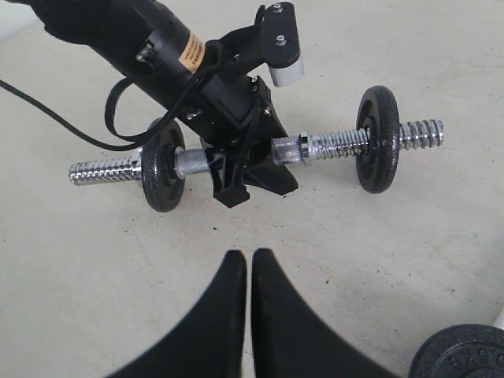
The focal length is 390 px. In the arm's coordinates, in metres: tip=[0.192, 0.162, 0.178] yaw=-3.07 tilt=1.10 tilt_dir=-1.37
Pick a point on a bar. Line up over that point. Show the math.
Bar: at (331, 143)
Where the gripper would land: below the picture
Error right in the picture ~ 0.040 m
Error up in the picture ~ 0.171 m
Picture right, in the arm's axes = (cos(yaw), sin(yaw)) = (cos(-3.07), sin(-3.07)) = (-0.997, -0.072)
Picture up, in the arm's axes = (-sin(yaw), cos(yaw)) = (0.072, -0.997)
Move = error right * picture right + error up * picture up = 0.040 * (-0.997, -0.072) + 0.171 * (0.072, -0.997) = (-0.028, -0.173) m
Goal = tip + move = (0.192, 0.162) + (-0.028, -0.173) = (0.164, -0.011) m
Length of the move = sqrt((-0.028)**2 + (-0.173)**2) = 0.175 m
Lined up already (within 0.02 m)? 0.175 >= 0.02, so no
